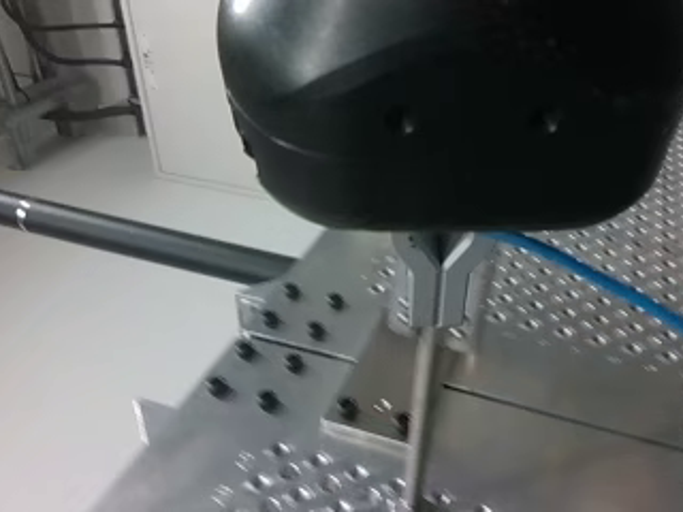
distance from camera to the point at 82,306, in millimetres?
1498 millimetres
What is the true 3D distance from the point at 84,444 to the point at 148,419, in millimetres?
943 millimetres
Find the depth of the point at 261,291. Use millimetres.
448 millimetres
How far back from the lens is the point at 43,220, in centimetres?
55.1 centimetres
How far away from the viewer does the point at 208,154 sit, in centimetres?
182.8 centimetres
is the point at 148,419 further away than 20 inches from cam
no
